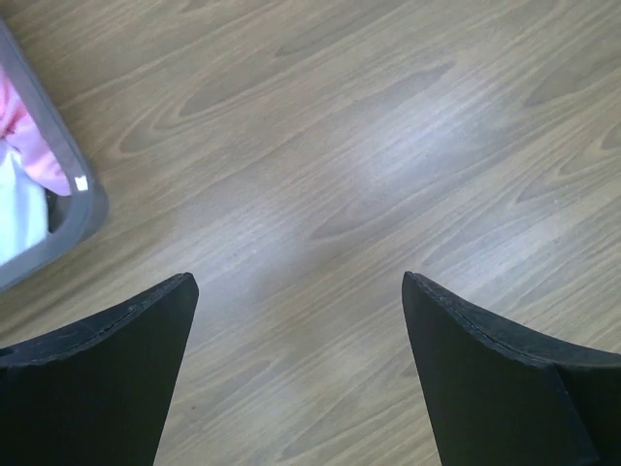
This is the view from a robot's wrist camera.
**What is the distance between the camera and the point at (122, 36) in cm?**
31.6 centimetres.

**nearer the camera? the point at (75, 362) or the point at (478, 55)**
The point at (75, 362).

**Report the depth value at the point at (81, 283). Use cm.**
30.5 centimetres.

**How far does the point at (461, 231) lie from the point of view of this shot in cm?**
31.9 centimetres.

